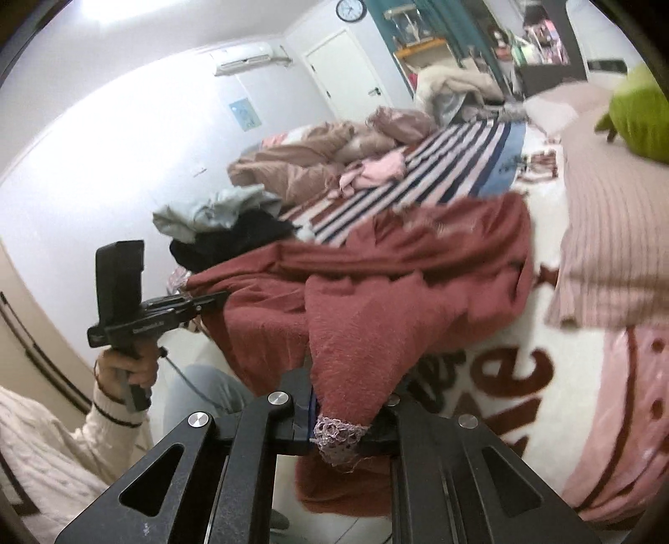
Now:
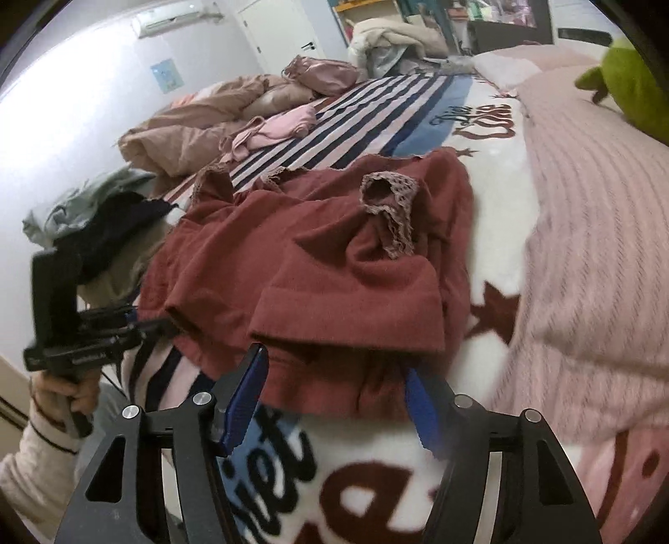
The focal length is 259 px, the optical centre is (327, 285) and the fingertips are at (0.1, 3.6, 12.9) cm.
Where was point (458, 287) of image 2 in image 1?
[526, 266]
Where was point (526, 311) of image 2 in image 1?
[562, 272]
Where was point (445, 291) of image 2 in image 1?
[518, 267]
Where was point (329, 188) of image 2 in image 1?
[444, 218]
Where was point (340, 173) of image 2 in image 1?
[445, 209]
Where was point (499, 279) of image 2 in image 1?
[548, 261]
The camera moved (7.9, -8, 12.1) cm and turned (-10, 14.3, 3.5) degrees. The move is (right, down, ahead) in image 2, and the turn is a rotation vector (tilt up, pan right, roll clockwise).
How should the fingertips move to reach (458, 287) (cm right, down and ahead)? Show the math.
Same point in image 1: (526, 266)
Lens distortion: too large to triangulate
Estimated depth ≈ 14.1 cm
Right of the camera ≈ 7.8 cm
Down from the camera ≈ 0.1 cm
Offset = (right, down, depth) - fingertips = (7.8, 0.1, 14.1) - (0.1, 3.6, 12.9) = (7.7, -3.5, 1.2) cm
Would closing now pinch that exact spot? no
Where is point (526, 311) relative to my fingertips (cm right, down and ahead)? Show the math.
Same point in image 1: (562, 272)
Lens distortion: too large to triangulate
Estimated depth ≈ 11.7 cm
Right of the camera ≈ 11.6 cm
Down from the camera ≈ 1.5 cm
Offset = (right, down, depth) - fingertips = (11.6, 1.5, 11.7) - (0.1, 3.6, 12.9) = (11.5, -2.1, -1.2) cm
Would closing now pinch that exact spot? no
